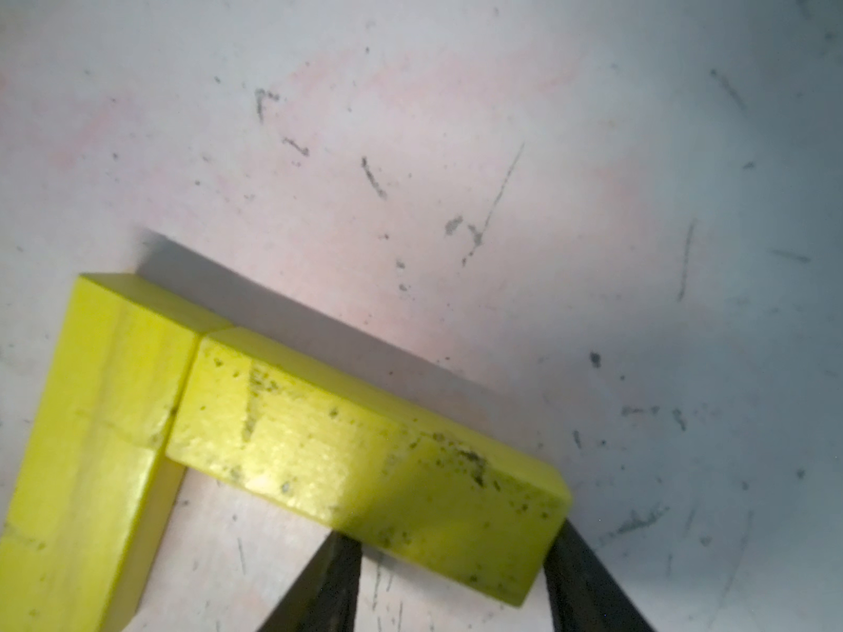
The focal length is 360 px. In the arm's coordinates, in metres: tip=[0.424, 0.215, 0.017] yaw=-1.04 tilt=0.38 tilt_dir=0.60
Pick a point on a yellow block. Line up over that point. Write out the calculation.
Yellow block: pixel (369, 465)
Spot straight below the gripper: (442, 530)
Gap right in the image ~ -0.016 m
Gap up in the image ~ 0.021 m
Image right, in the arm's axes = (cos(yaw), sin(yaw)) = (cos(-1.04), sin(-1.04)) = (0.506, -0.862)
Image up, in the arm's axes = (-sin(yaw), cos(yaw)) = (0.862, 0.506)
Move = gap right * image right + gap up * image up = -0.016 * (0.506, -0.862) + 0.021 * (0.862, 0.506) = (0.010, 0.024) m
Goal = tip + move = (0.424, 0.215) + (0.010, 0.024) = (0.434, 0.239) m
Length of the move = sqrt(0.010**2 + 0.024**2) = 0.026 m
Lined up before the move (within 0.02 m)? 0.026 >= 0.02, so no
